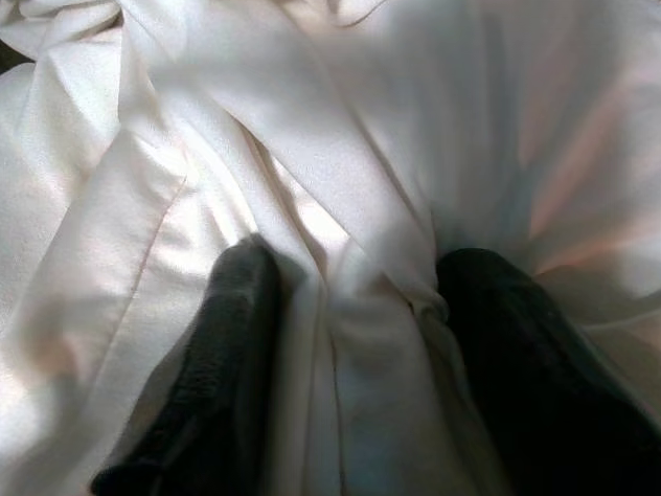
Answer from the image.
camera to the point at 566,264 distance pls
Answer: Roughly 9.1cm from the viewpoint.
quick q: the point at 560,223 under 20cm from the cam? Answer yes or no.
Answer: Yes.
Is the point at 293,271 out past 4.9cm from the camera? Answer yes or no.
Answer: Yes.
